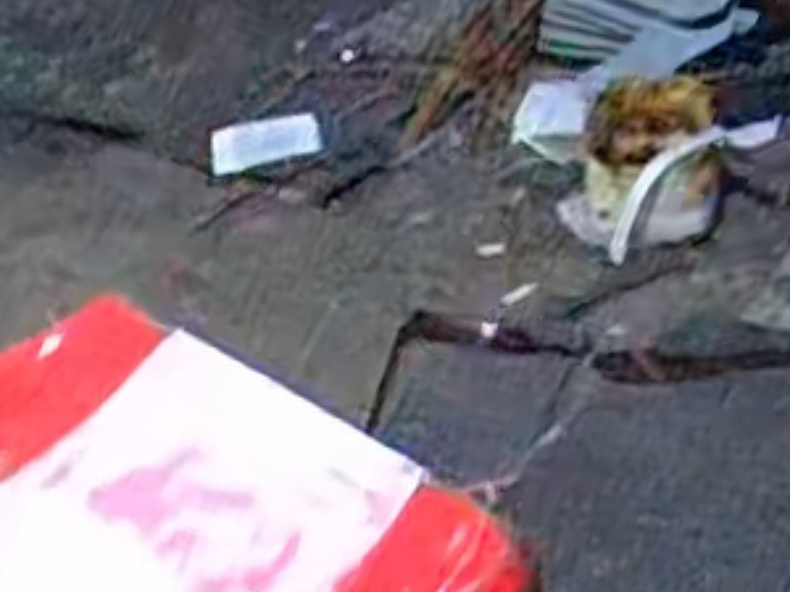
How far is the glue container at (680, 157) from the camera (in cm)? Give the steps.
Endpoints: (705, 80), (611, 260)
True size: about 19.9 cm
Size in the image = sqrt((705 - 611)^2 + (260 - 80)^2) = 203 px
Focal length: about 1560 px
Distance = focal length * true size / size in the image = 1560 * 19.9 / 203 = 152.9 cm
